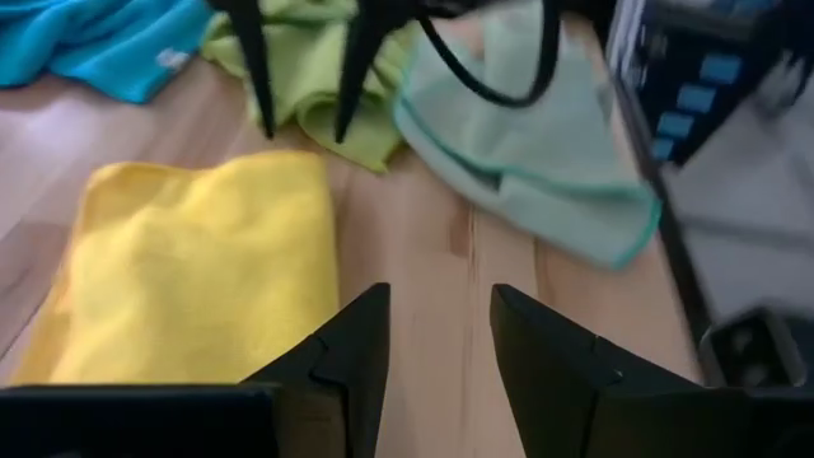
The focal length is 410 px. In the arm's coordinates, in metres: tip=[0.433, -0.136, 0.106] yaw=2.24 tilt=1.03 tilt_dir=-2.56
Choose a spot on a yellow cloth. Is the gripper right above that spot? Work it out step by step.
Yellow cloth: pixel (193, 290)
Where the gripper would land: (400, 420)
Gap right in the image ≈ -0.106 m
Gap up in the image ≈ 0.052 m
Image right, in the arm's axes = (cos(yaw), sin(yaw)) = (cos(2.24), sin(2.24)) = (-0.620, 0.784)
Image up, in the arm's axes = (-sin(yaw), cos(yaw)) = (-0.784, -0.620)
Move = gap right × image right + gap up × image up = -0.106 × (-0.620, 0.784) + 0.052 × (-0.784, -0.620) = (0.025, -0.115) m
New position = tip + move = (0.433, -0.136) + (0.025, -0.115) = (0.458, -0.251) m
Distance to move = √(0.025² + (-0.115)²) = 0.118 m
Lined up (within 0.02 m)? 0.118 ≥ 0.02, so no
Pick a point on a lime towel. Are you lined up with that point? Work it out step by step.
Lime towel: pixel (307, 23)
Where the gripper would land: (400, 420)
Gap right in the image ≈ -0.091 m
Gap up in the image ≈ 0.326 m
Image right, in the arm's axes = (cos(yaw), sin(yaw)) = (cos(2.24), sin(2.24)) = (-0.620, 0.784)
Image up, in the arm's axes = (-sin(yaw), cos(yaw)) = (-0.784, -0.620)
Move = gap right × image right + gap up × image up = -0.091 × (-0.620, 0.784) + 0.326 × (-0.784, -0.620) = (-0.199, -0.273) m
New position = tip + move = (0.433, -0.136) + (-0.199, -0.273) = (0.234, -0.409) m
Distance to move = √((-0.199)² + (-0.273)²) = 0.338 m
Lined up (within 0.02 m)? 0.338 ≥ 0.02, so no
